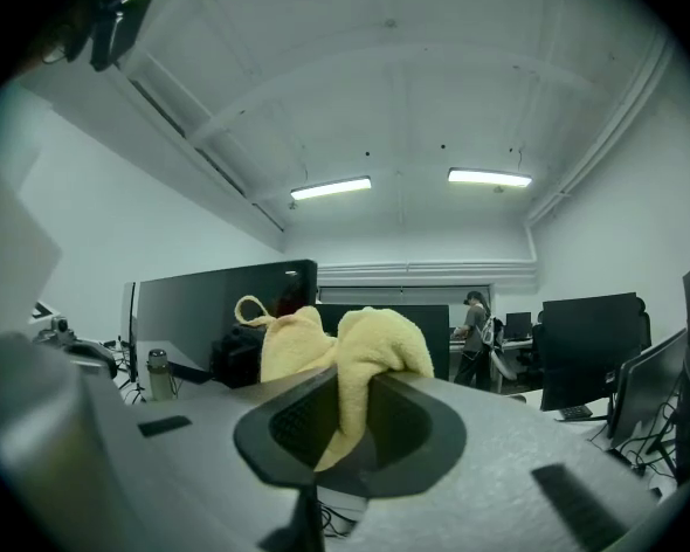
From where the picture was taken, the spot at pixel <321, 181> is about 295cm away.
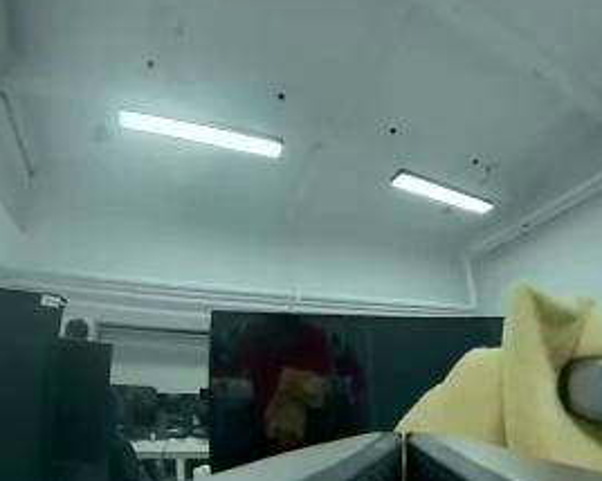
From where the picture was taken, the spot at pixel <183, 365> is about 348cm away.
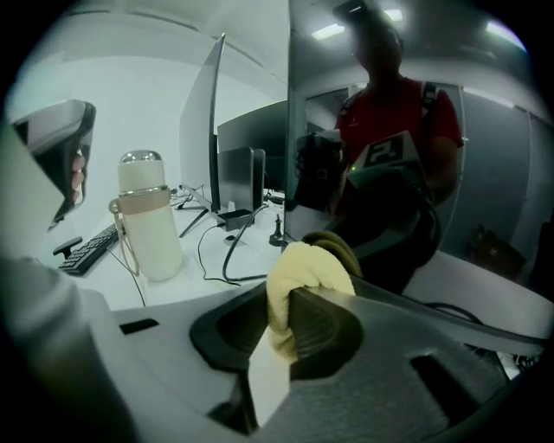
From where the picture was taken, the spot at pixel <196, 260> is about 25cm away.
